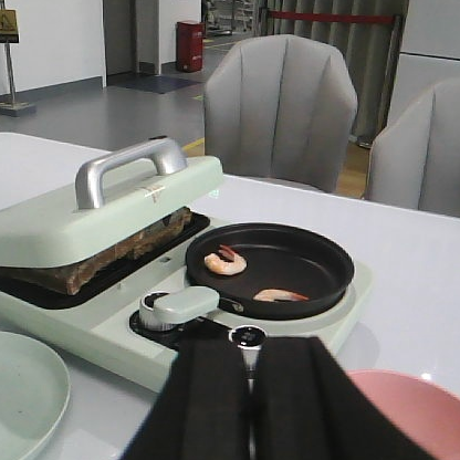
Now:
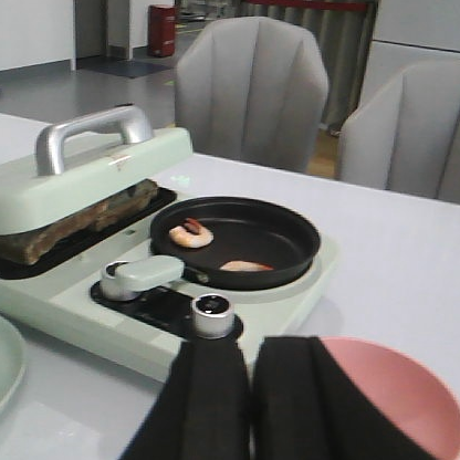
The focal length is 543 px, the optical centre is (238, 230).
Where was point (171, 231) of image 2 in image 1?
[206, 259]
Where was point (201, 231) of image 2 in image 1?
[235, 258]
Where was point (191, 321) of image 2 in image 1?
hidden
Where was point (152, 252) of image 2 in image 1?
[187, 281]
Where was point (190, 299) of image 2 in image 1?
[226, 329]
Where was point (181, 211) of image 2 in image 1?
[215, 238]
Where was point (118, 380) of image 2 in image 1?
hidden
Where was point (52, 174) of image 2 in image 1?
[92, 208]
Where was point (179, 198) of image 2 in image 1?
[212, 224]
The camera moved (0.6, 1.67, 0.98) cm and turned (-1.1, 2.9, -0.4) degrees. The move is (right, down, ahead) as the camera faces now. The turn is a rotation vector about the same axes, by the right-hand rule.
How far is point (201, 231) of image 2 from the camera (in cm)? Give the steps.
Match in image 1: (235, 258)
Lens distortion: small
Corrected for the turn = (235, 258) rotated by (1.1, -2.9, 0.4) degrees = (207, 247)
Shift in y = 247 - 231 = 16 px
Pixels from centre = 247 - 230 = 17 px
Depth = (focal length · move down - pixels from centre · move ahead) / shift = (543 · 1.67 - 17 · 0.98) / 16 = (906.81 - 16.66) / 16 = 890.15 / 16 = 55.6 cm
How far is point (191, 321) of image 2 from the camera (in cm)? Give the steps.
Match in image 1: hidden, so can't triangulate
Depth by eye ≈ 41.0 cm
